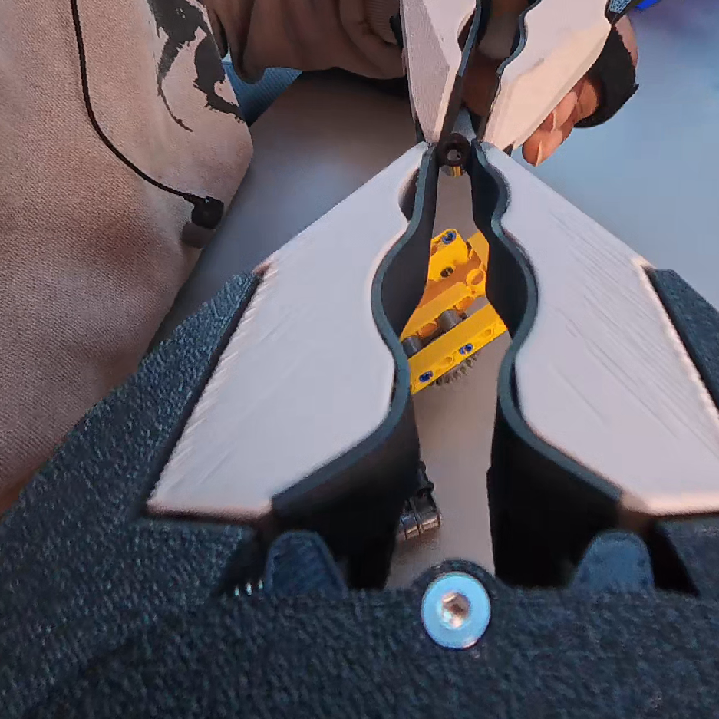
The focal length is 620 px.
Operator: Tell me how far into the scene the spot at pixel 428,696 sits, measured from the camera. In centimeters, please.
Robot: It's about 5.4cm away.
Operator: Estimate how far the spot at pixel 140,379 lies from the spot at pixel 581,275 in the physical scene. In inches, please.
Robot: About 2.4in apart.
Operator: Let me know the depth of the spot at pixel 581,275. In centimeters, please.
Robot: 9.0cm or so.
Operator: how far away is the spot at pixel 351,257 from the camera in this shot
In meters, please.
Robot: It's roughly 0.099m from the lens.
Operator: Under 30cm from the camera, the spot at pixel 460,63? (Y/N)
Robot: Y
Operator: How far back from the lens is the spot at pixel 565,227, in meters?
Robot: 0.099m.
